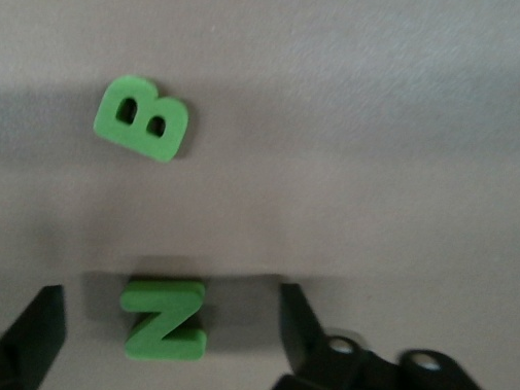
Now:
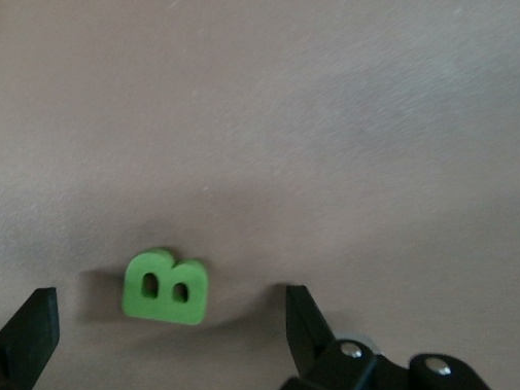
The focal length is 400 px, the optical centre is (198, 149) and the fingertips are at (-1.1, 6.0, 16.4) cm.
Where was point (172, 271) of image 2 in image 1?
[155, 102]
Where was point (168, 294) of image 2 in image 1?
[144, 124]
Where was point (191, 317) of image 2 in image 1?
[161, 153]
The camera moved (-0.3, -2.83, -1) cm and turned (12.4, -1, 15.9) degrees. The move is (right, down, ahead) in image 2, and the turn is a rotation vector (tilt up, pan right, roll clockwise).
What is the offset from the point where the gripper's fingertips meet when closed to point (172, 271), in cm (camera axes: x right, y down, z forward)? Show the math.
In image 1: (155, 102)
Lens distortion: small
With the camera's turn undone = (155, 102) rotated by (-12.4, 1, -15.9) degrees = (163, 200)
Disparity in y = 200 - 271 = -71 px
Pixels from centre = 200 - 149 = 51 px
Depth = (focal length × move down - pixels from centre × move ahead) / disparity = (400 × (-2.83) - 51 × (-1)) / (-71) = (-1132 - (-51)) / (-71) = -1081 / (-71) = 15.2 cm
Right of the camera = (x - centre x) × depth / focal length = (172 - 198) × 15.2 / 400 = -1.0 cm
Down from the camera = (y - centre y) × depth / focal length = (271 - 149) × 15.2 / 400 = 4.6 cm
From the fingertips = (right, down, depth) - fingertips = (-1.0, 4.6, 15.2) - (-1.1, 6.0, 16.4) = (0.1, -1.4, -1.2) cm
If I closed now, would that point be between the fingertips? maybe
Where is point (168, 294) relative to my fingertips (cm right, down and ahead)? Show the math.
In image 1: (144, 124)
Lens distortion: small
With the camera's turn undone = (144, 124) rotated by (-12.4, 1, -15.9) degrees = (158, 225)
Disparity in y = 225 - 294 = -69 px
Pixels from centre = 225 - 149 = 76 px
Depth = (focal length × move down - pixels from centre × move ahead) / disparity = (400 × (-2.83) - 76 × (-1)) / (-69) = (-1132 - (-76)) / (-69) = -1056 / (-69) = 15.3 cm
Right of the camera = (x - centre x) × depth / focal length = (168 - 198) × 15.3 / 400 = -1.1 cm
Down from the camera = (y - centre y) × depth / focal length = (294 - 149) × 15.3 / 400 = 5.5 cm
From the fingertips = (right, down, depth) - fingertips = (-1.1, 5.5, 15.3) - (-1.1, 6.0, 16.4) = (0.0, -0.5, -1.1) cm
If I closed now, would that point be between the fingertips? yes
